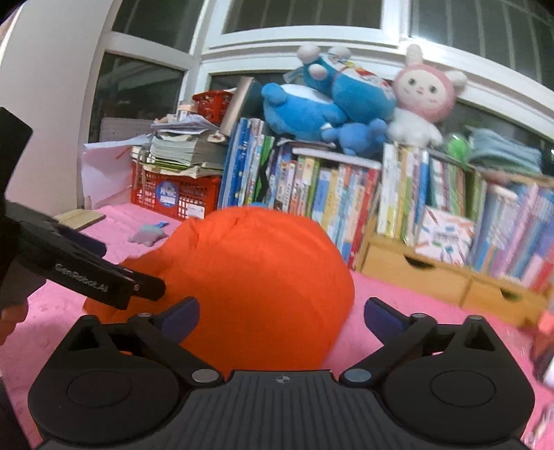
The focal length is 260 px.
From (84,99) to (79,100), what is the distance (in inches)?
0.74

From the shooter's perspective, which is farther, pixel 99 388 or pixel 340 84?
pixel 340 84

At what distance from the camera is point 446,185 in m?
0.477

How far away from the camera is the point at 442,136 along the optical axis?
506 mm

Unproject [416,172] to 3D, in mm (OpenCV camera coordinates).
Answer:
(291, -144, 499)

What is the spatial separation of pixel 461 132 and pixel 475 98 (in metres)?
0.133

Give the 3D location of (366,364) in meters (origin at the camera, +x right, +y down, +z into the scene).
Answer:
(0.022, 0.033, 0.061)

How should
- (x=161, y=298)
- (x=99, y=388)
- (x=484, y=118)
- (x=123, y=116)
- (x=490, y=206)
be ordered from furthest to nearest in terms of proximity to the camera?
(x=123, y=116)
(x=484, y=118)
(x=490, y=206)
(x=161, y=298)
(x=99, y=388)

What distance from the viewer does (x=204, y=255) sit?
247 millimetres

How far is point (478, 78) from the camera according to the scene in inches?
16.97

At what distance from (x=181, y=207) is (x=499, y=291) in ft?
2.641

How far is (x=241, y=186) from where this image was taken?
60.6 centimetres

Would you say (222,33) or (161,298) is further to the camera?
(222,33)

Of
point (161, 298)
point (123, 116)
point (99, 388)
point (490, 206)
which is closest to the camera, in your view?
point (99, 388)

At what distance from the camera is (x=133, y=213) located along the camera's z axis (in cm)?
65.7

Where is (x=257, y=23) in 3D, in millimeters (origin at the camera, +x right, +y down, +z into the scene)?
(-94, -799, 709)

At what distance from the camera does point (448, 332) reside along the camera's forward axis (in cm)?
7.4

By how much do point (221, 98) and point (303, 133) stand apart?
0.238m

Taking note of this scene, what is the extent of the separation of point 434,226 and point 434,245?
37 mm

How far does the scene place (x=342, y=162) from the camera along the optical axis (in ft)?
1.763

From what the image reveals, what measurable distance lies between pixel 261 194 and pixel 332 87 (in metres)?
0.300

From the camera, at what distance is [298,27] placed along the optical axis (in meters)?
0.591
